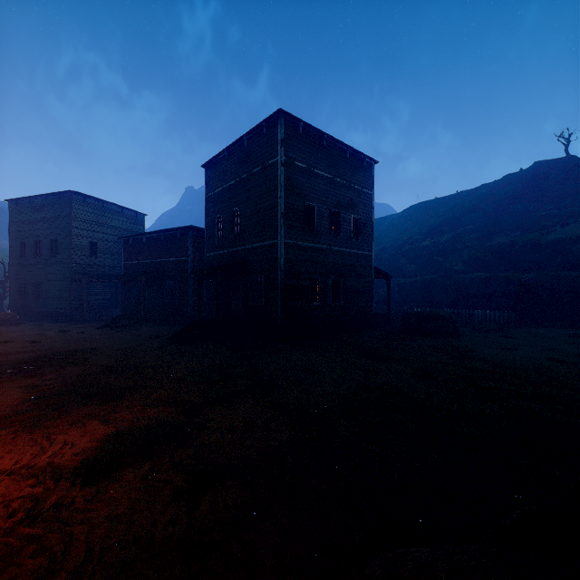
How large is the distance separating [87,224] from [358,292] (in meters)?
24.7

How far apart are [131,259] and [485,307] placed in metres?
28.3

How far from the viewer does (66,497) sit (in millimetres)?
3795

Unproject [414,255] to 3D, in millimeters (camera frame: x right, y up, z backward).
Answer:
(15952, 4467, -37125)

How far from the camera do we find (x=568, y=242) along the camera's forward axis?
2339 centimetres

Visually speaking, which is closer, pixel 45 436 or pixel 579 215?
pixel 45 436

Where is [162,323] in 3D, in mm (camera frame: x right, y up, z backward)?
(-8829, -2357, -20109)

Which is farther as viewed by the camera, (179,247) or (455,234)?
(455,234)

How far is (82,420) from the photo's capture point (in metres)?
5.99

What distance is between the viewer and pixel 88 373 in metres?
9.22

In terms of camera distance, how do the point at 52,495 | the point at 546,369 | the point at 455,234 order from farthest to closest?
the point at 455,234, the point at 546,369, the point at 52,495

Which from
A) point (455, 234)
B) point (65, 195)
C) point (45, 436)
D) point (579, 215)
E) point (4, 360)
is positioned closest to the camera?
point (45, 436)

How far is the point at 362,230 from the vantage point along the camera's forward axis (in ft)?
60.6

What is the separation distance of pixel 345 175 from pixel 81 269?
2384 centimetres

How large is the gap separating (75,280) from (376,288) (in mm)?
30443

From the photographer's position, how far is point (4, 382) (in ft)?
27.1

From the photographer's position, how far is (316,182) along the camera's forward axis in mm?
15625

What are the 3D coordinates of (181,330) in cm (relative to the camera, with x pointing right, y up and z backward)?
(-572, -213, -1532)

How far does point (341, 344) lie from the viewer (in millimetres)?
13133

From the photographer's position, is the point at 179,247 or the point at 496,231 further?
the point at 496,231

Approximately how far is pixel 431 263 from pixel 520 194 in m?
20.5

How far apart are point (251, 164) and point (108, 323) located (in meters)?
14.8

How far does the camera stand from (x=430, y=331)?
15758mm
